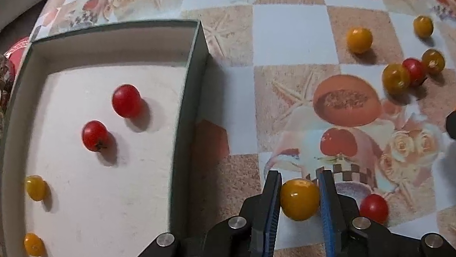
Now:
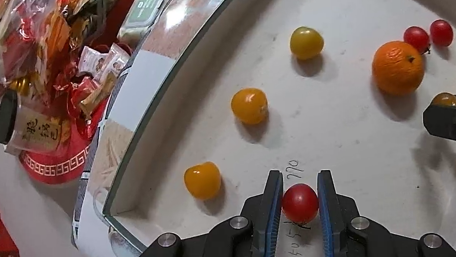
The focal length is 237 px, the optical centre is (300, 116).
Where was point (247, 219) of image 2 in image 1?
on the gripper
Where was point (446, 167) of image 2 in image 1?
out of view
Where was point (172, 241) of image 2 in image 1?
on the gripper
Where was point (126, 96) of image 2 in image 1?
out of view
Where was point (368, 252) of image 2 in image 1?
on the gripper
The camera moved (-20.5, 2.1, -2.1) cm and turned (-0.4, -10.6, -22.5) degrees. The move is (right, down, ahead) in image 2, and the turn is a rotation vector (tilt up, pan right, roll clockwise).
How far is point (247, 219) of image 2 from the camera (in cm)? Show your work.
Match in image 1: it moves with the camera, so can't triangulate
Depth by eye ~ 7.8 cm
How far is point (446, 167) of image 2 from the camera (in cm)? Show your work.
Match in image 1: out of view, so can't triangulate
Depth by eye ~ 15.1 cm
